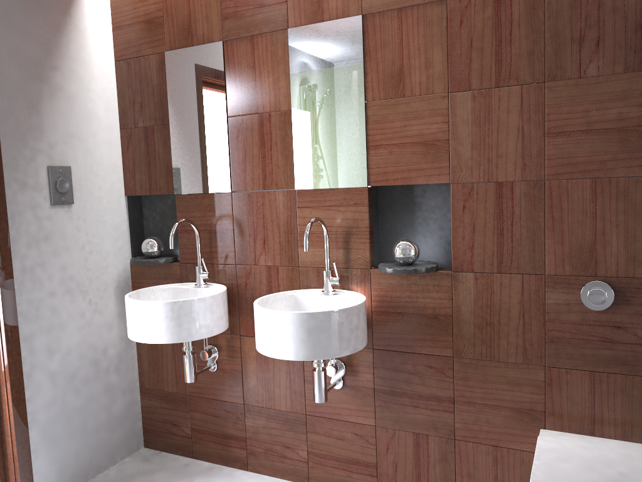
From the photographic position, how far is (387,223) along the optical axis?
2.23 meters

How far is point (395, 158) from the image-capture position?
81.4 inches

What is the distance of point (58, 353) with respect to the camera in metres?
2.37

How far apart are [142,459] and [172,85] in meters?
1.78

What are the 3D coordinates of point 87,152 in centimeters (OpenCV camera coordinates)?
(-105, -40, 249)

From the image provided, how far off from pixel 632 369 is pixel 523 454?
0.49 meters

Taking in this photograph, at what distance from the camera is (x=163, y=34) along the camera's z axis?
8.14ft

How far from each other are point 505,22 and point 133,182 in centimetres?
177

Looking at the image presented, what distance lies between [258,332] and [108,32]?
1.63 meters

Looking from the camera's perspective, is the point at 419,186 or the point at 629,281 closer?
the point at 629,281

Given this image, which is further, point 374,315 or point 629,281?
point 374,315

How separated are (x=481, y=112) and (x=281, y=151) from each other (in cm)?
81

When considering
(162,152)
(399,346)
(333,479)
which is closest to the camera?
(399,346)

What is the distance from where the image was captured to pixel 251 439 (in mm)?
2509

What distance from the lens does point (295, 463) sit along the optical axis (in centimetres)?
242

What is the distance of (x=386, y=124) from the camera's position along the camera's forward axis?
81.5 inches

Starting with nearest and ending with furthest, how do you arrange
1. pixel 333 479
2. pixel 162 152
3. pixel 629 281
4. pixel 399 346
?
1. pixel 629 281
2. pixel 399 346
3. pixel 333 479
4. pixel 162 152

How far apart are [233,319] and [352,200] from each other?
30.9 inches

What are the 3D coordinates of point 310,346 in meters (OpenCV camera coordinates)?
(-0.03, 0.35, 1.86)

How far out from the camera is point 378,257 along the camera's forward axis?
7.39 feet

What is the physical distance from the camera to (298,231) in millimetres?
2285

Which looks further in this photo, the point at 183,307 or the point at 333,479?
the point at 333,479

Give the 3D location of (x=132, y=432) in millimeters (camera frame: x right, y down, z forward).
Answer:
(-931, 947, 2749)
